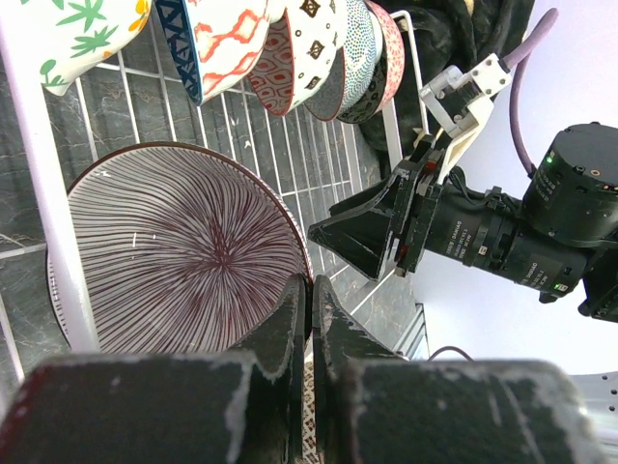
The distance between the camera and the spot at pixel (567, 104) comes out to 66 centimeters.
Comparing the spot at pixel (585, 134) with the spot at pixel (41, 46), the nearer to the camera is the spot at pixel (41, 46).
Measured from the camera, the spot at pixel (392, 251) is 31 centimeters away.
The distance between the camera and the spot at pixel (226, 264) comes out to 19 centimeters.
For the spot at pixel (3, 219) versus the spot at pixel (563, 302), closer to the camera is the spot at pixel (3, 219).
Between the spot at pixel (3, 219) and the spot at pixel (585, 134), the distance is 32 centimeters.
